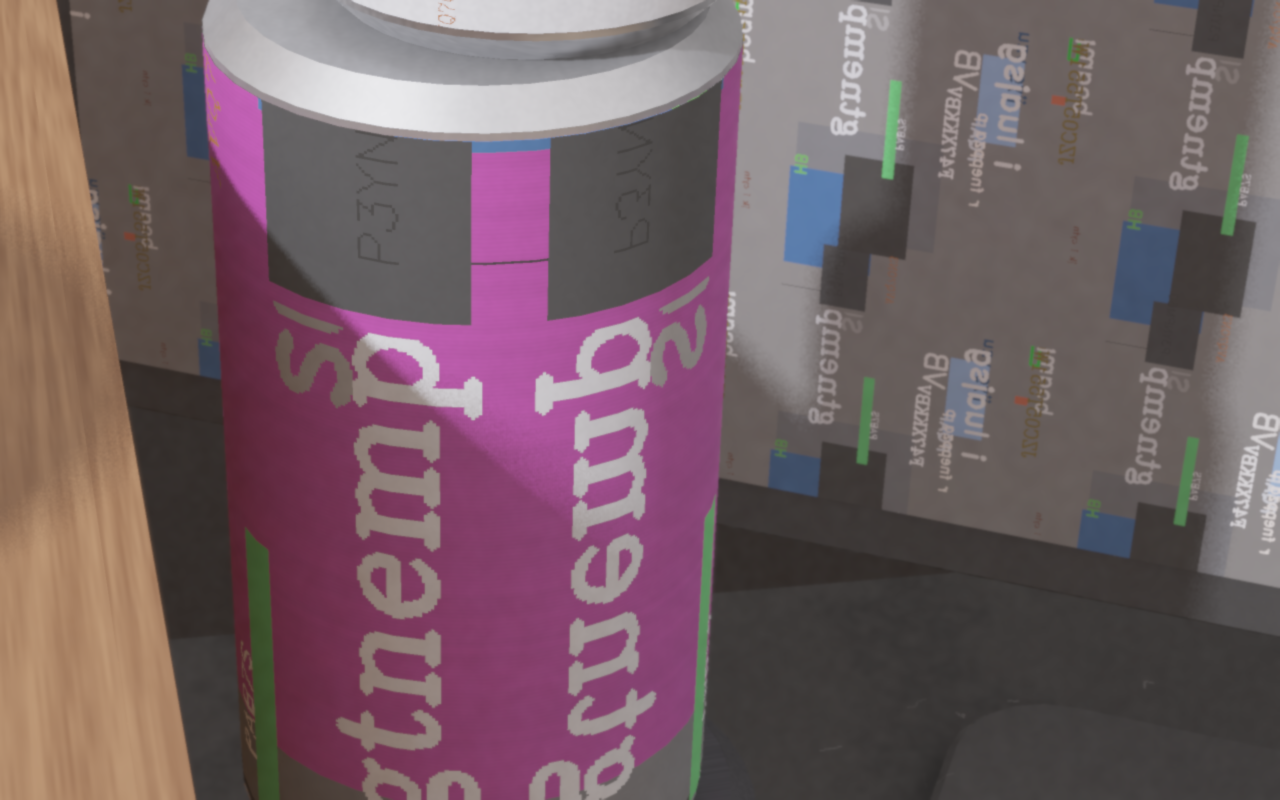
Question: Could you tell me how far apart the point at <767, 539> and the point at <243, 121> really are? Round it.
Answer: 59 cm.

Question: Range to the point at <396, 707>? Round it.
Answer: 34 cm.

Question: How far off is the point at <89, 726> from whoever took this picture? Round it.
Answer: 20 cm.

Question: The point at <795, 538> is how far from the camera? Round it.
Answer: 52 cm.

